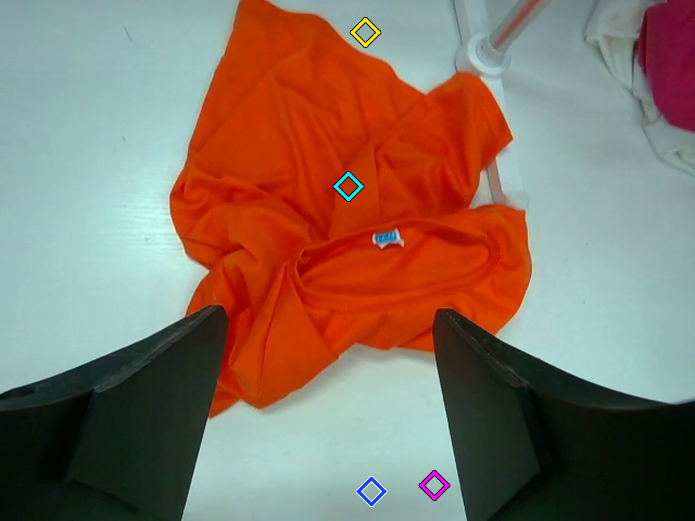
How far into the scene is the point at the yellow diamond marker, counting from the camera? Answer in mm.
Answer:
About 487 millimetres
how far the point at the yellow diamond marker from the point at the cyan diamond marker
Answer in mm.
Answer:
About 204 millimetres
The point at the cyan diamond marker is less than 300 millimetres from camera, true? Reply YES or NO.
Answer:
NO
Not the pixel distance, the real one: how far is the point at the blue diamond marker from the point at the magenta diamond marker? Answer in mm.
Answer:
About 65 millimetres
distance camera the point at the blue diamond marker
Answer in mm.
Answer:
About 411 millimetres
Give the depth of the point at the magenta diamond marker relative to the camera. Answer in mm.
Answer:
About 423 millimetres
